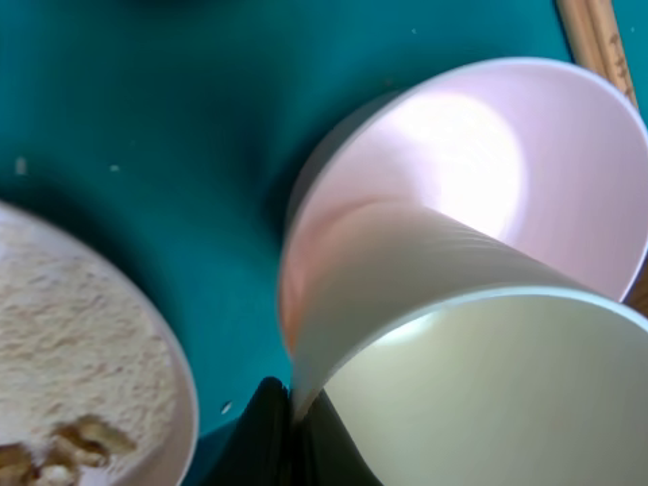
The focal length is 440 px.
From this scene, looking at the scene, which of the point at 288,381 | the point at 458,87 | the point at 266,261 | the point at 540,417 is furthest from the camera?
the point at 288,381

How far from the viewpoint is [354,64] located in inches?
5.61

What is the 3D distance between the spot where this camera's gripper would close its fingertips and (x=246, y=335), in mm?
84

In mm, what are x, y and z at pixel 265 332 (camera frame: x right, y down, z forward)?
(-24, 36, 177)

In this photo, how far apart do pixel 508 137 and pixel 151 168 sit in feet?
0.38

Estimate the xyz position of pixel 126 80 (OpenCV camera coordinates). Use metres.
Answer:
(-0.059, -0.048, 0.126)

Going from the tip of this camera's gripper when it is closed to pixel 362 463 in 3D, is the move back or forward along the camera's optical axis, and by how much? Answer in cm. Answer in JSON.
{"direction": "back", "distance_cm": 3.4}

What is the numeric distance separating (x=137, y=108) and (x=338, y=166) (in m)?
0.06

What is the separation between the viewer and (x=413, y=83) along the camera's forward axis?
0.492ft

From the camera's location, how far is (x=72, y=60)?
0.395ft

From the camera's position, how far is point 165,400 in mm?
171

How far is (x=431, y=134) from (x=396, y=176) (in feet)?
0.06

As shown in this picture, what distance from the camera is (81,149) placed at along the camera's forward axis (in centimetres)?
13.0

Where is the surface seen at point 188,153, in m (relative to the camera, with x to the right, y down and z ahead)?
(-0.044, -0.029, 0.140)

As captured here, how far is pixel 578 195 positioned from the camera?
0.498 feet

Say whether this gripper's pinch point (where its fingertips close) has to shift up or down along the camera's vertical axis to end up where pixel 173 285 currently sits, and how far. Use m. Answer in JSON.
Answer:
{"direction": "up", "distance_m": 0.018}

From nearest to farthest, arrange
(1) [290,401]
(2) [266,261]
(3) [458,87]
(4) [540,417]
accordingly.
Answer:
(1) [290,401], (4) [540,417], (3) [458,87], (2) [266,261]

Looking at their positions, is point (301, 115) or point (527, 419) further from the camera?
point (301, 115)

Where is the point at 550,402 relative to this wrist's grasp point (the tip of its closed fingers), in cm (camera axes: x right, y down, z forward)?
(6.4, 0.5, 1.7)

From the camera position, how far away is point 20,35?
115 millimetres

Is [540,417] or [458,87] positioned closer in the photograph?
[540,417]

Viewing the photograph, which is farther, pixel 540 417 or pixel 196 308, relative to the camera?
pixel 196 308

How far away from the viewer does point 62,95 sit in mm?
123

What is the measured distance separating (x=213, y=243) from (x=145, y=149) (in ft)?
0.13

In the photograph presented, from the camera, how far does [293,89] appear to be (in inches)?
5.53

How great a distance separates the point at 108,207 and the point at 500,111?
129 mm

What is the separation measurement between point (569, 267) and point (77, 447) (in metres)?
0.20
